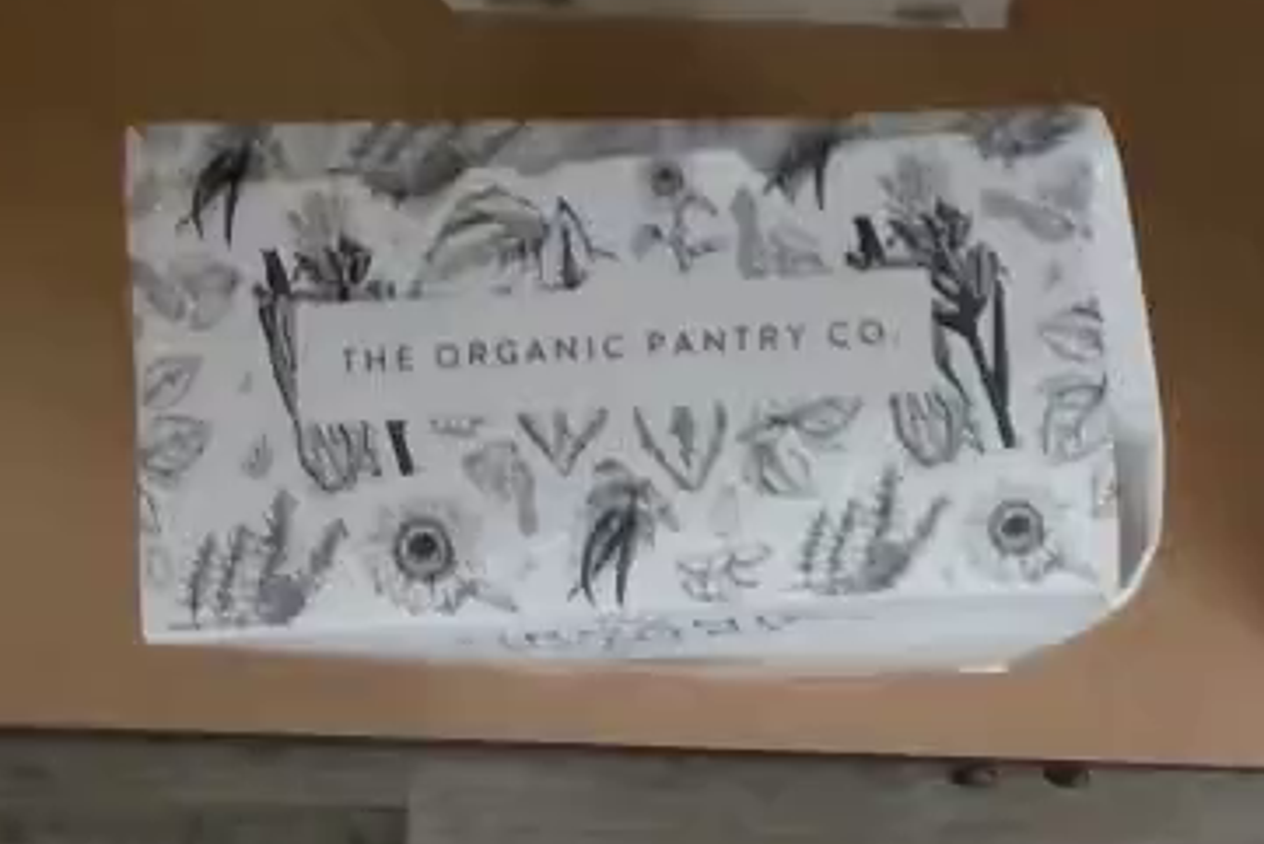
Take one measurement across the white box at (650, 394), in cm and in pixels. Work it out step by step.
True size: about 12.2 cm
Edges: (138, 405), (1153, 384)
Size in pixels = sqrt((1153 - 138)^2 + (405 - 384)^2) = 1015 px
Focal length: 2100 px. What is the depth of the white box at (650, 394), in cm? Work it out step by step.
Depth = focal length * true size / size in pixels = 2100 * 12.2 / 1015 = 25.2 cm
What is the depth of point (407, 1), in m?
0.451
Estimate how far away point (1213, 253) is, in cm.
43.6
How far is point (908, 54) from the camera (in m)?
0.446
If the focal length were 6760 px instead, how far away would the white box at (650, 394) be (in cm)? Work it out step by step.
Depth = focal length * true size / size in pixels = 6760 * 12.2 / 1015 = 81.3 cm
